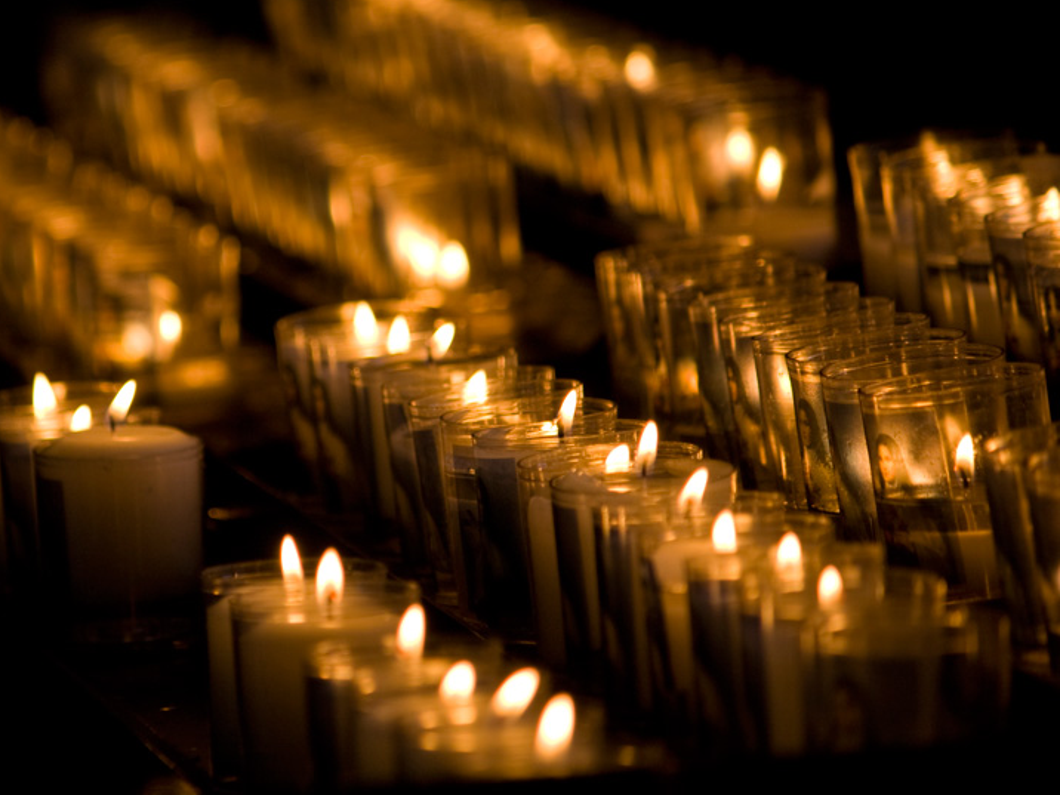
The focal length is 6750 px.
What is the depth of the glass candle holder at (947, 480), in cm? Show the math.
Opposite edges: (970, 365), (970, 596)
Real size ≈ 7.2 cm
Apparent size = 596 − 365 = 231 px
Distance = focal length × real size ÷ apparent size = 6750 × 7.2 ÷ 231 = 210.4 cm
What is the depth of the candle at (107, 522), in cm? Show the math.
Opposite edges: (127, 424), (126, 646)
Real size ≈ 7.4 cm
Apparent size = √((127 − 126)² + (646 − 424)²) = 222 px
Distance = focal length × real size ÷ apparent size = 6750 × 7.4 ÷ 222 = 225.0 cm
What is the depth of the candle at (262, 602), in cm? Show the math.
Opposite edges: (376, 563), (215, 773)
Real size ≈ 8.3 cm
Apparent size = √((376 − 215)² + (773 − 563)²) = 265 px
Distance = focal length × real size ÷ apparent size = 6750 × 8.3 ÷ 265 = 211.4 cm
